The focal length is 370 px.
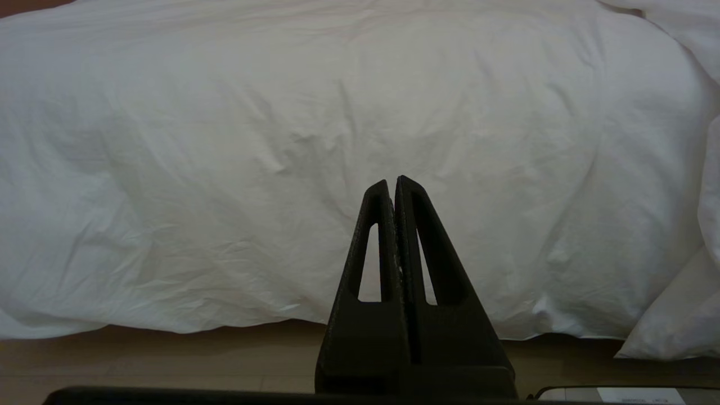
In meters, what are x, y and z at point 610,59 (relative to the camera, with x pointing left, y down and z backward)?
(-0.311, -0.185, -0.455)

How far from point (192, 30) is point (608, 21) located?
0.612 meters

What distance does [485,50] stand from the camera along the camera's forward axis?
481mm

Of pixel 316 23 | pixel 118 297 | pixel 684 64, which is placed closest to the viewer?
pixel 684 64

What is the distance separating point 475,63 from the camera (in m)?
0.474

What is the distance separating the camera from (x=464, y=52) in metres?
0.484

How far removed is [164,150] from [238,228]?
0.444ft

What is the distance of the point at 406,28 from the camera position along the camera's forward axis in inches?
21.08

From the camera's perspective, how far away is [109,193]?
491mm

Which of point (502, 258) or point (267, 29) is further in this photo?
point (267, 29)

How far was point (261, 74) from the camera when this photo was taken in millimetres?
475

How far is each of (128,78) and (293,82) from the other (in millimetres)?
218

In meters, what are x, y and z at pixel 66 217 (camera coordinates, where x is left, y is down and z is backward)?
(0.396, 0.014, -0.487)

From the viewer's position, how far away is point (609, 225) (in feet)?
1.558

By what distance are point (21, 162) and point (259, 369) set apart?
1.767 ft

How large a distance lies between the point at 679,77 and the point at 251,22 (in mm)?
601

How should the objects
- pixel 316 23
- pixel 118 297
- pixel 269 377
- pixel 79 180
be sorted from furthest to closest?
pixel 269 377 → pixel 316 23 → pixel 118 297 → pixel 79 180

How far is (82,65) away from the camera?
488mm

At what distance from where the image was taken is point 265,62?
0.484m

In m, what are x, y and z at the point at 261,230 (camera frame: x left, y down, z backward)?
(0.133, 0.031, -0.489)

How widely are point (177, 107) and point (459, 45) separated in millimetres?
379

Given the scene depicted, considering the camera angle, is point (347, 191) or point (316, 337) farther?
point (316, 337)

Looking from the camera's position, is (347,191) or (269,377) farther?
(269,377)
